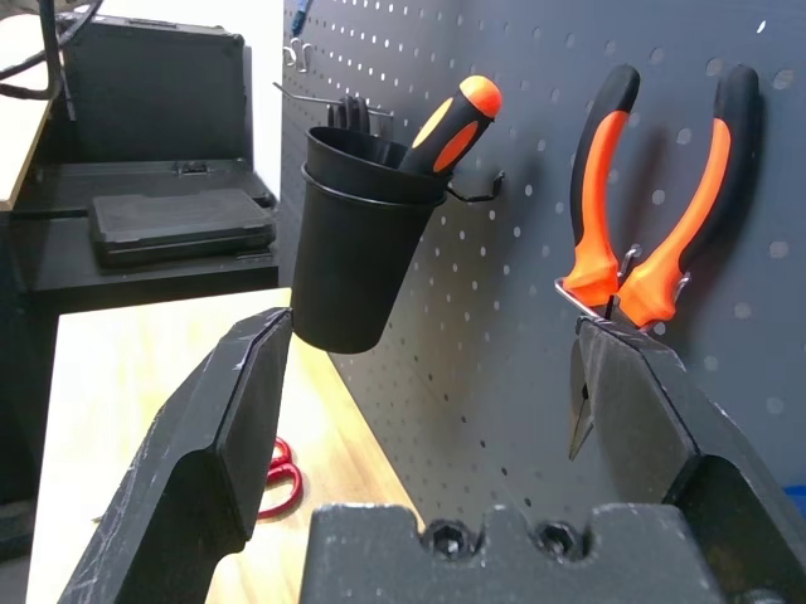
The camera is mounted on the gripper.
What width must the gripper clear to close on the orange-and-black handle in centimeters? Answer in JSON.
=> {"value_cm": 2.4}
How far is the black cup from where the picture was taken in centimeters? Answer in JSON.
=> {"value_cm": 26.2}
The length of the orange-and-black handle is what in centimeters? Answer in JSON.
=> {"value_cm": 5.3}
Find the depth of the orange-and-black handle. [centimeters] Answer in JSON.
=> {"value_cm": 23.1}
How long would a straight line from the black cup to the orange-and-black handle be in centimeters? Answer in JSON.
=> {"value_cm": 7.7}
